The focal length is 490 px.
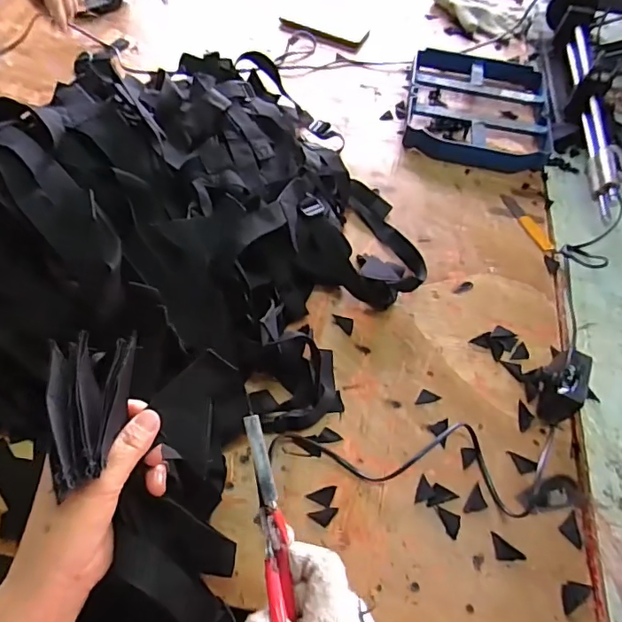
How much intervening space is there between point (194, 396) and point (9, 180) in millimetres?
261

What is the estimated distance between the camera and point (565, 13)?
897 mm

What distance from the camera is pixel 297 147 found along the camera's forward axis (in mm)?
634

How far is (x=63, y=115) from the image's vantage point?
1.569 ft

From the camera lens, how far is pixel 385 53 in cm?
93.1

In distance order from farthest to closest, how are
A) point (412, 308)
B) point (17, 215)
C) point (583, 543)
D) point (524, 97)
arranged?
1. point (524, 97)
2. point (412, 308)
3. point (583, 543)
4. point (17, 215)

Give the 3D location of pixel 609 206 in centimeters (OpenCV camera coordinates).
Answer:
(39.1, -13.5, 68.5)

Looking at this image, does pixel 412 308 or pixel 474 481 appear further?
pixel 412 308

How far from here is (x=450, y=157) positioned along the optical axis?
2.524ft

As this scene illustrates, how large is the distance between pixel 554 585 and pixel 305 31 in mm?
915

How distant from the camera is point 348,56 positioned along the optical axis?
920mm

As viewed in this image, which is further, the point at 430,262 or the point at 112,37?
the point at 112,37

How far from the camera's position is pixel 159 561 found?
12.57 inches

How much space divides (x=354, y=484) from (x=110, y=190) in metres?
0.375

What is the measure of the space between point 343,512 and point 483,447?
16.7cm

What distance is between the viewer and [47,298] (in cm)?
43.9

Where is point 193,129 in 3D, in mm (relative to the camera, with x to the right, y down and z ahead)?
(-125, -190, 528)

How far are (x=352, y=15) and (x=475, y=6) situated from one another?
0.233 meters

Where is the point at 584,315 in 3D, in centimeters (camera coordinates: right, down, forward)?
(33.2, 0.7, 62.4)

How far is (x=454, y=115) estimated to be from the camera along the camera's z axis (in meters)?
0.797

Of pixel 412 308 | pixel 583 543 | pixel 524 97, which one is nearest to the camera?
pixel 583 543

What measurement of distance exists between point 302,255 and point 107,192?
220 mm

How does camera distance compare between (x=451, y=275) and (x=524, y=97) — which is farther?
(x=524, y=97)
